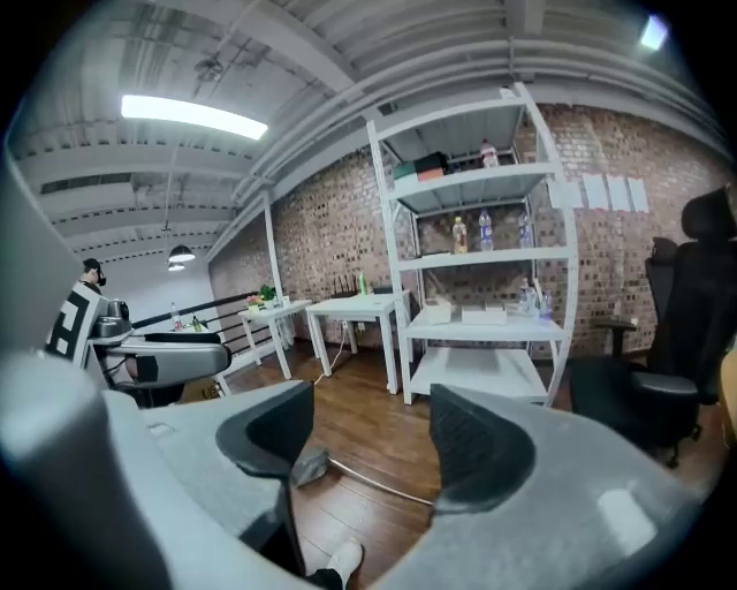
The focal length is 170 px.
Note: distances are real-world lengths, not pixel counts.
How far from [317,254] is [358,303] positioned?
1108 millimetres

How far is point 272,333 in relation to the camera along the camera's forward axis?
156.9 centimetres

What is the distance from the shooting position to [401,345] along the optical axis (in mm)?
1083

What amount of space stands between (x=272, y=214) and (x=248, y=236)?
1028 mm

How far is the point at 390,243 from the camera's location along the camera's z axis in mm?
966

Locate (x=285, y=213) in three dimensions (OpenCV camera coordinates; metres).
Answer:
(-1.279, -1.281, 2.304)

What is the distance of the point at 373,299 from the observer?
1482mm

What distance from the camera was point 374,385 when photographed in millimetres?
1446

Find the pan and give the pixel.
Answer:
(309,466)

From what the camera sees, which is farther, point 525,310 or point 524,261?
point 524,261

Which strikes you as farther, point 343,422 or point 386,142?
point 343,422

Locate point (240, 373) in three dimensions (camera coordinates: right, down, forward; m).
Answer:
(-1.661, 0.956, 1.815)

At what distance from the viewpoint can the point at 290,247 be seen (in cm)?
236.2

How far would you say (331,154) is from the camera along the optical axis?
171.6 centimetres

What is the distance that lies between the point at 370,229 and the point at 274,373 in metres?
1.940

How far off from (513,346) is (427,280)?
98.0cm

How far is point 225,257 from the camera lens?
3.885 metres

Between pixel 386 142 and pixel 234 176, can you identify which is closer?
pixel 386 142
